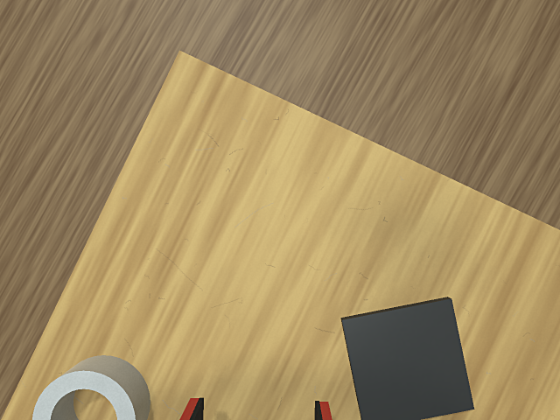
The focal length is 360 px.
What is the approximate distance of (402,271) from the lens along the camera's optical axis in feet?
0.623

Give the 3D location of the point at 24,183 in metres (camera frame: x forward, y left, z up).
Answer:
(0.195, 0.137, 0.014)

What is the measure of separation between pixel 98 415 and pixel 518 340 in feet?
0.731

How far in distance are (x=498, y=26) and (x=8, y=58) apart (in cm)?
26.4

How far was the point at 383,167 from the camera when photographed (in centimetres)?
19.1

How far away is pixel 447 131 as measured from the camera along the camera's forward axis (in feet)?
0.635

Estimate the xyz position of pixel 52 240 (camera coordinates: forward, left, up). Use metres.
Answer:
(0.195, 0.122, -0.016)

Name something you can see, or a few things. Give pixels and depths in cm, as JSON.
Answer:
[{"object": "tile", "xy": [408, 361], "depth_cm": 18.5}]

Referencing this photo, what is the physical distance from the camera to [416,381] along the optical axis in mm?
185

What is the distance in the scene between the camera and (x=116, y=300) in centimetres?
19.1

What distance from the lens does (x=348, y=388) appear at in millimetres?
189

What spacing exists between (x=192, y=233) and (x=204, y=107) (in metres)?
0.067

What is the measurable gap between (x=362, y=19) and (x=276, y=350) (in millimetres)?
182

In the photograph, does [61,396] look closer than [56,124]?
Yes

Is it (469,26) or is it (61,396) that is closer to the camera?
(61,396)

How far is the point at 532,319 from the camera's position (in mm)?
189

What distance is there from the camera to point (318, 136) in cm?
19.2
